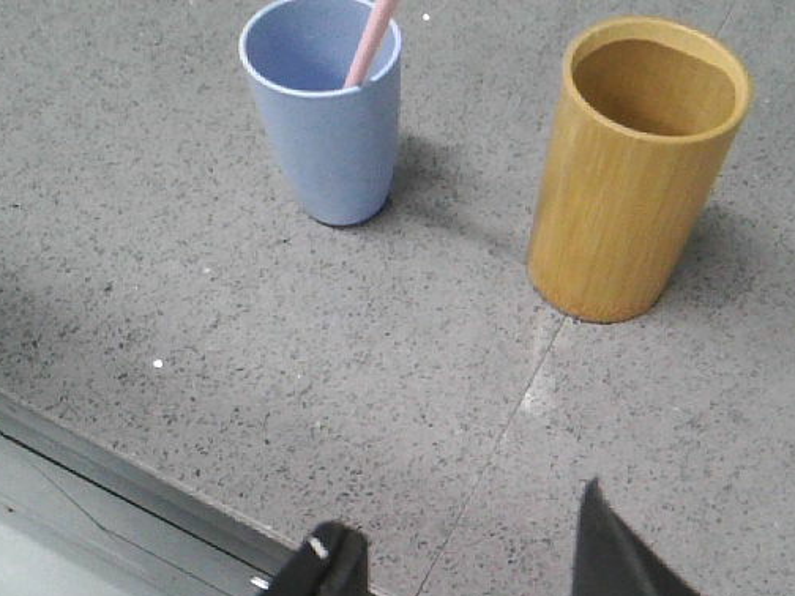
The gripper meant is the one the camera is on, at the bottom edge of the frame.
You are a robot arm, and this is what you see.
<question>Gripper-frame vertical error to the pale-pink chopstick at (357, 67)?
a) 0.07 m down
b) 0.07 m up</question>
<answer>b) 0.07 m up</answer>
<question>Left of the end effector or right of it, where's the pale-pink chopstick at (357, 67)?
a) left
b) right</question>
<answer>a) left</answer>
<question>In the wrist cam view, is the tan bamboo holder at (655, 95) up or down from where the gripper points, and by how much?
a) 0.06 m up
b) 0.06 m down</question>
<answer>a) 0.06 m up</answer>
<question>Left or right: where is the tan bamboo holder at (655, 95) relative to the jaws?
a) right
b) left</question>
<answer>a) right</answer>
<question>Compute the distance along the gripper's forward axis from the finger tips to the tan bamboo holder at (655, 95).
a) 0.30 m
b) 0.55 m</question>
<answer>a) 0.30 m</answer>
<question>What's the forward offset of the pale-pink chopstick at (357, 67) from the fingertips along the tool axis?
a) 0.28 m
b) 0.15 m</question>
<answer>a) 0.28 m</answer>
